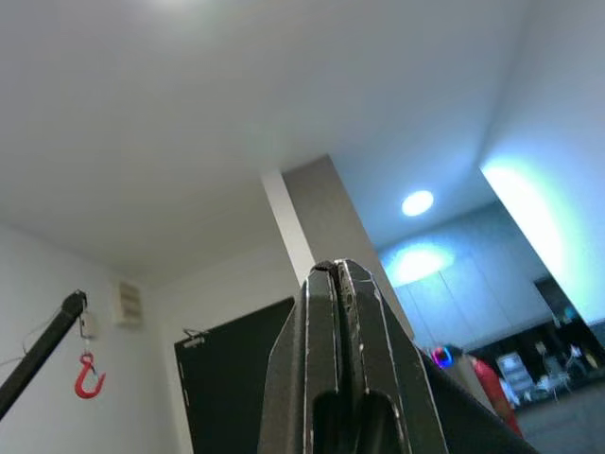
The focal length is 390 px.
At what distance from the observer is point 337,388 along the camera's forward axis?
2.53 inches

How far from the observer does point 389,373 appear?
2.63 inches

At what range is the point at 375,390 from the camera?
0.208 feet

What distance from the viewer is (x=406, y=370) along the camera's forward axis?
0.069m

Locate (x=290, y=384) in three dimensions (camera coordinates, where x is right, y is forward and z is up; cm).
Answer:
(-0.3, 6.5, -2.7)

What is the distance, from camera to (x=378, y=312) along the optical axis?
8.0 cm

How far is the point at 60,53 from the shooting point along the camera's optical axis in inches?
34.45

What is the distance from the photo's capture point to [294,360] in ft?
0.226

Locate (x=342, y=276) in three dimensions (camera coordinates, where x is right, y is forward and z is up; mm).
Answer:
(9, 91, -12)

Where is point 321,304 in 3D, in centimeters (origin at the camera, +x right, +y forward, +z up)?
(0.3, 8.0, -1.6)

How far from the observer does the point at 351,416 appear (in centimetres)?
6.4

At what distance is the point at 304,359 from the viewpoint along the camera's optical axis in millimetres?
68
